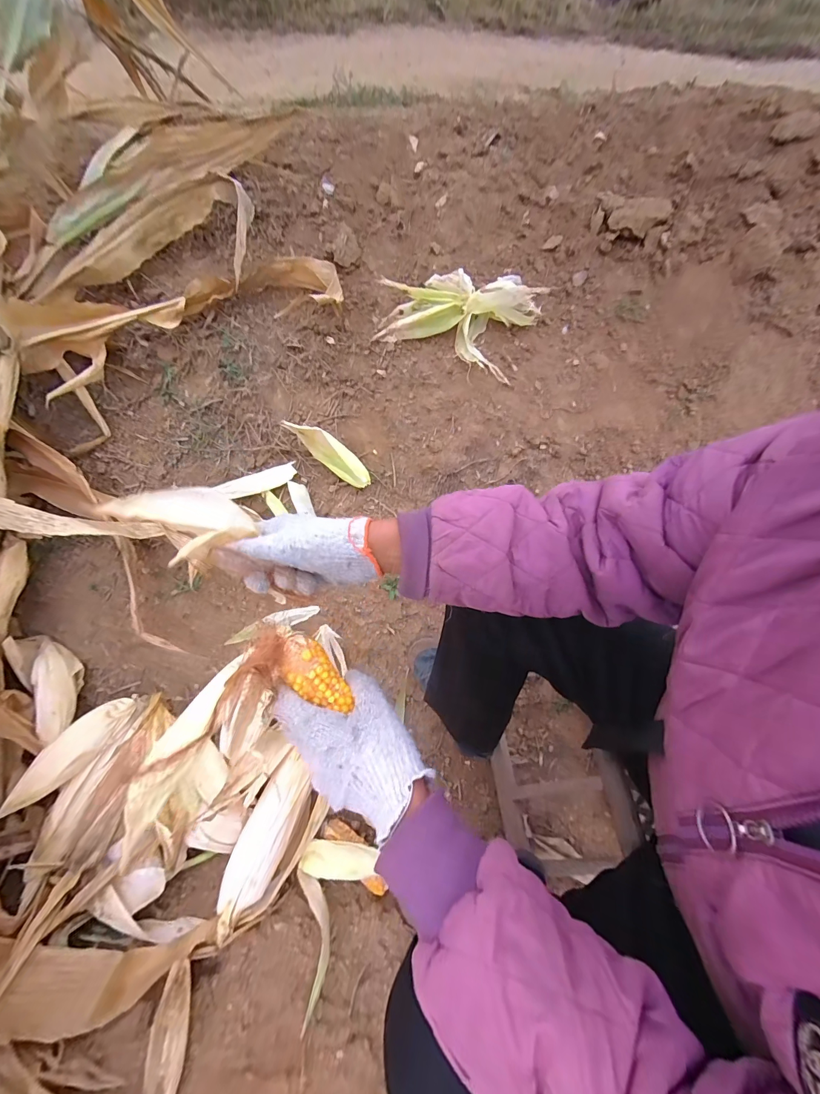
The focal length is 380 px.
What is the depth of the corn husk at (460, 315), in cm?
75.2
